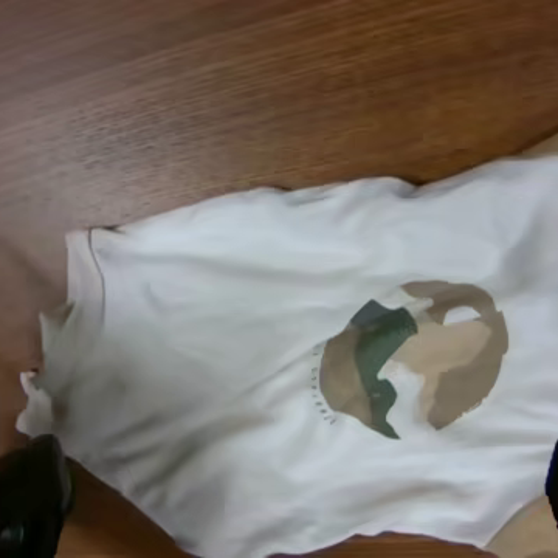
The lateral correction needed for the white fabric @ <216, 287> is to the left.
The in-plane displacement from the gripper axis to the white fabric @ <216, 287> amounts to 5.5 centimetres to the left and 4.3 centimetres down.
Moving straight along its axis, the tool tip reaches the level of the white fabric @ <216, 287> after 16.5 centimetres.
